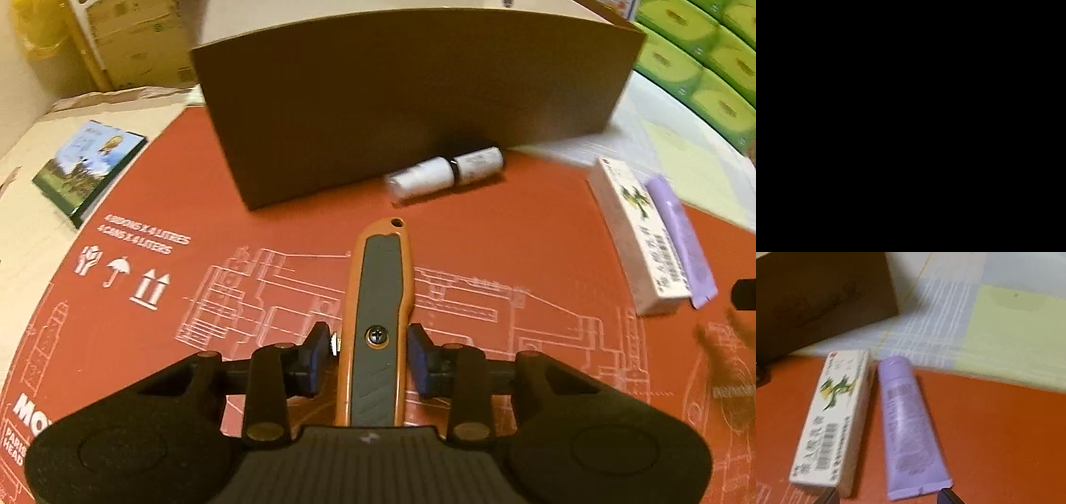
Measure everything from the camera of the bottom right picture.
Query: What's the depth to the white medicine carton at x=834, y=421?
A) 48.0 centimeters
B) 10.2 centimeters
C) 22.1 centimeters
D) 4.7 centimeters
Result: C
Query: What is the distance between the camera and the lilac tube at x=907, y=429?
A) 47.7 centimeters
B) 22.0 centimeters
Result: B
Query: In this photo, does the point at x=918, y=291 lie less than 60 centimeters from the point the shot was taken from?
A) No
B) Yes
Result: B
Query: i need the depth for the point at x=801, y=422
A) 36.3 centimeters
B) 18.3 centimeters
C) 25.8 centimeters
D) 13.0 centimeters
Result: C
Query: Find the depth of the point at x=883, y=297.
A) 105.4 centimeters
B) 56.3 centimeters
C) 30.1 centimeters
Result: C
Query: hey which is further back, the point at x=949, y=276 or the point at x=788, y=405
A) the point at x=949, y=276
B) the point at x=788, y=405
Result: A
Query: Relative to the camera, is the point at x=992, y=472 nearer than the checked cloth at x=1031, y=319?
A) No
B) Yes
Result: B
Query: Is the point at x=799, y=295 at less than 14 centimeters from the camera?
A) No
B) Yes
Result: A
